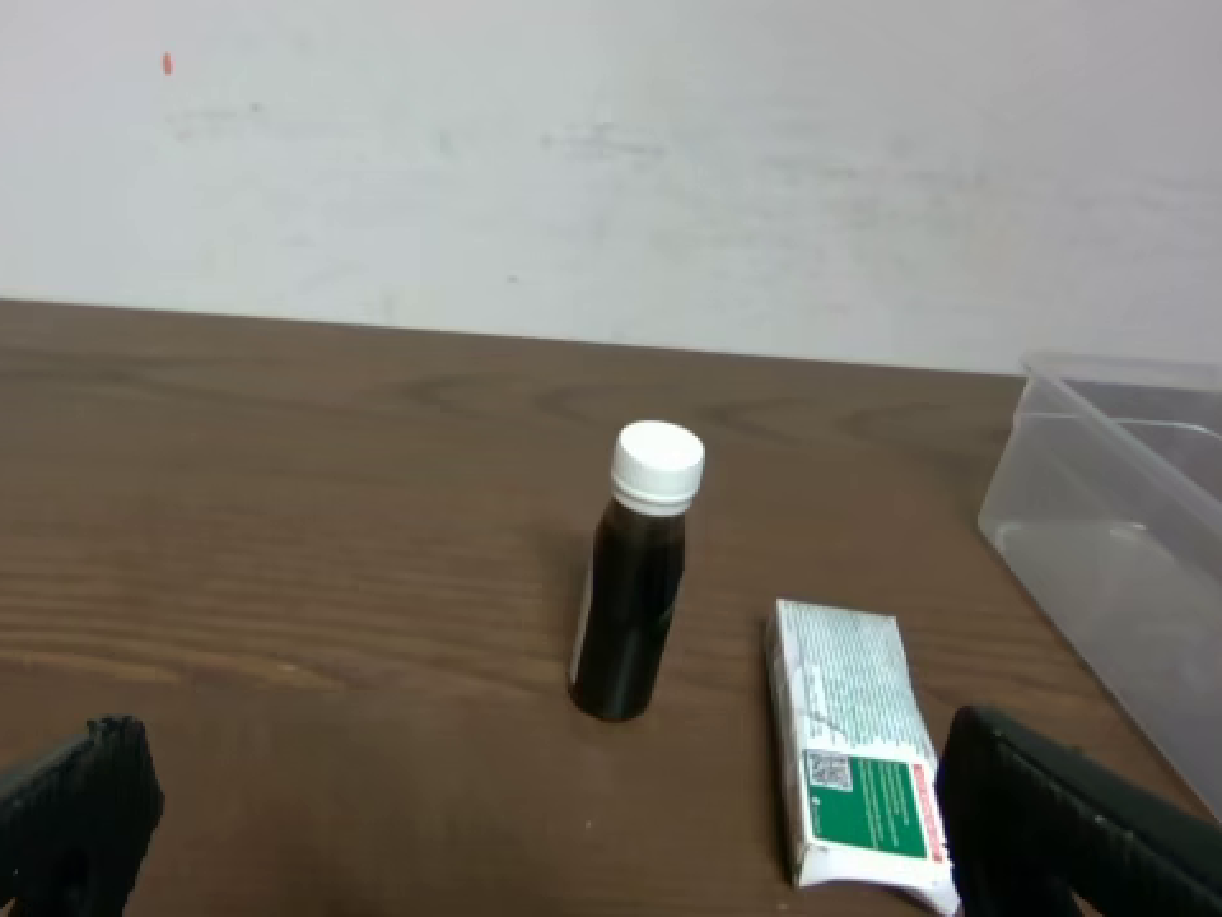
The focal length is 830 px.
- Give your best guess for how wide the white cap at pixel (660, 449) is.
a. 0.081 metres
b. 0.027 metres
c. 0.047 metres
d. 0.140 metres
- b. 0.027 metres
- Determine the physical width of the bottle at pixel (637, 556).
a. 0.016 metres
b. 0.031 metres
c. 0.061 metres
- b. 0.031 metres
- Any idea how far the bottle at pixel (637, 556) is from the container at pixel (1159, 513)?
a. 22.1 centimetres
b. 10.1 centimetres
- a. 22.1 centimetres
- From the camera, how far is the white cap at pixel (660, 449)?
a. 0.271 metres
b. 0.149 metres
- a. 0.271 metres
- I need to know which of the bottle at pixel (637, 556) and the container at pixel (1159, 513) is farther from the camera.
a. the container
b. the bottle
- a. the container
